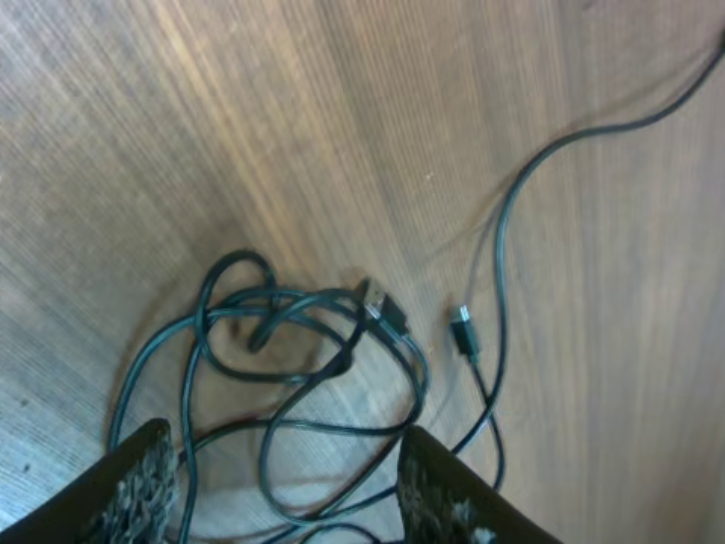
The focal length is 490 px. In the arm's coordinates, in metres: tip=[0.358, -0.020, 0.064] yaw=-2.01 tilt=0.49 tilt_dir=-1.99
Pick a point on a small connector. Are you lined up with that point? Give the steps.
Small connector: at (461, 324)
Going straight down, the gripper lands at: (174, 284)
Gap right in the image ~ 0.130 m
Gap up in the image ~ -0.049 m
Image right, in the arm's axes = (cos(yaw), sin(yaw)) = (cos(-2.01), sin(-2.01)) = (-0.425, -0.905)
Image up, in the arm's axes = (-sin(yaw), cos(yaw)) = (0.905, -0.425)
Move = gap right * image right + gap up * image up = 0.130 * (-0.425, -0.905) + (-0.049) * (0.905, -0.425) = (-0.100, -0.097) m
Goal = tip + move = (0.358, -0.020) + (-0.100, -0.097) = (0.258, -0.117) m
Length of the move = sqrt((-0.100)**2 + (-0.097)**2) = 0.139 m
Lined up (within 0.02 m)? 0.139 >= 0.02, so no
